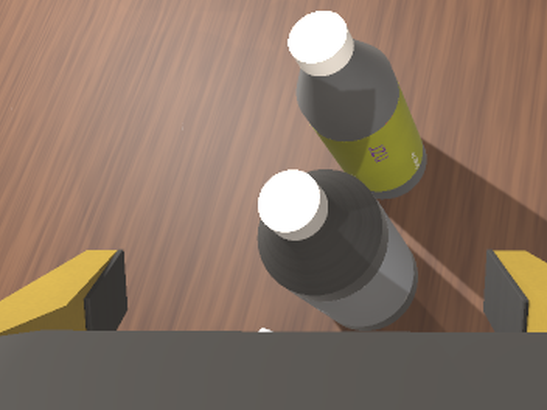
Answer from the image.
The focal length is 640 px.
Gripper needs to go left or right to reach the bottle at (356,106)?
right
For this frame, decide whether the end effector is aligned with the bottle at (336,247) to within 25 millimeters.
nope
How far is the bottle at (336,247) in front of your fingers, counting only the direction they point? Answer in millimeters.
151 millimeters
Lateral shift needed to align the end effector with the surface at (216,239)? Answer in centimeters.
left 6.1 centimeters
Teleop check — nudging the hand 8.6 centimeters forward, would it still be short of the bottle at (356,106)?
yep
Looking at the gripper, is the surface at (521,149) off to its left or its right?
right
